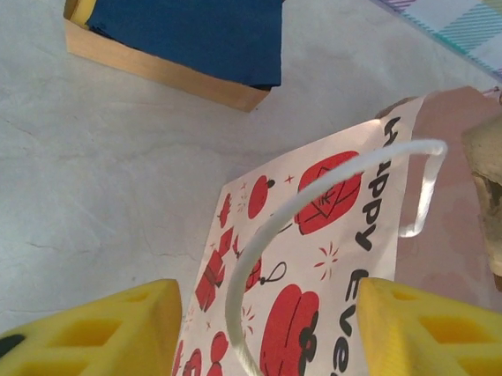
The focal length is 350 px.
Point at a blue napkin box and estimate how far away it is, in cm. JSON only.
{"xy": [187, 16], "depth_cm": 37.9}
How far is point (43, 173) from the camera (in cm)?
31.4
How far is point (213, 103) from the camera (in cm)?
40.7
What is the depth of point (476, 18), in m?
0.621
